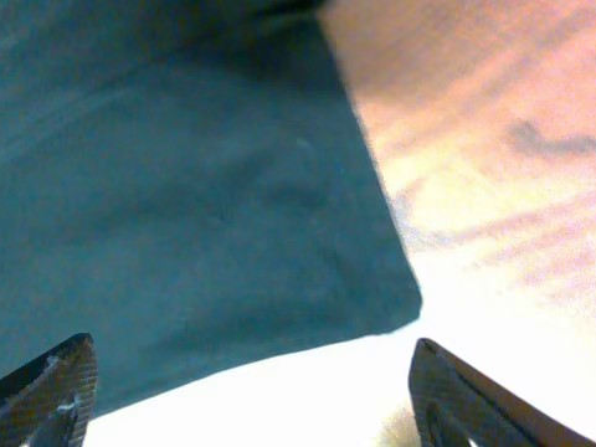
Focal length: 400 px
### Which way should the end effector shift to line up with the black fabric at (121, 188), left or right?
Left.

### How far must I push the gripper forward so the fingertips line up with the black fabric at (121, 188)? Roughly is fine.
Around 5 inches.

